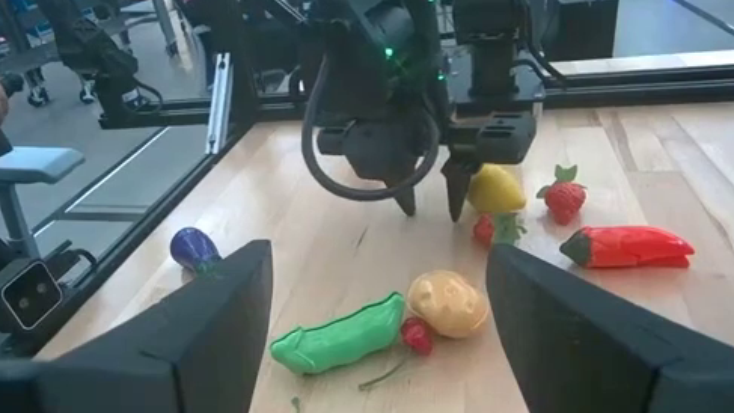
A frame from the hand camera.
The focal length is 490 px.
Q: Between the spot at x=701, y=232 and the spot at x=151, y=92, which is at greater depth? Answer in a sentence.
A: The spot at x=151, y=92 is deeper.
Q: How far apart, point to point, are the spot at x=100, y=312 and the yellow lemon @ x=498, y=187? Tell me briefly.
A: Roughly 358 mm.
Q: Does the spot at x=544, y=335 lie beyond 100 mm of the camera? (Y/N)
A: N.
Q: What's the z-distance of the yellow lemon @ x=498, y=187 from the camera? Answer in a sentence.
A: The depth is 418 mm.
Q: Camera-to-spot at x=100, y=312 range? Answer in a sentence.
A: I'd say 409 mm.
